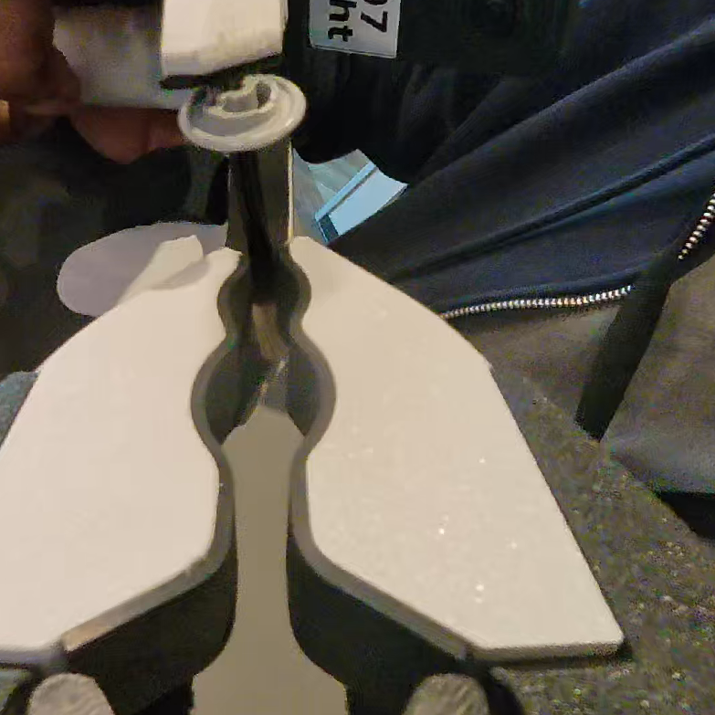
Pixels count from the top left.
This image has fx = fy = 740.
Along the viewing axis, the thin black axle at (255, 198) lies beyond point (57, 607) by 5.3 cm.
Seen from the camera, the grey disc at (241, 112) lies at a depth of 10.7 cm.
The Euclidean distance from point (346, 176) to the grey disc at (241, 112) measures 285.0 cm.
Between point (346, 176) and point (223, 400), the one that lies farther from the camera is point (346, 176).
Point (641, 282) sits 33.0 cm from the camera.
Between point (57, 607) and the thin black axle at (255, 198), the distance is 7.3 cm.
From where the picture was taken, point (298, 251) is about 12.1 cm away.
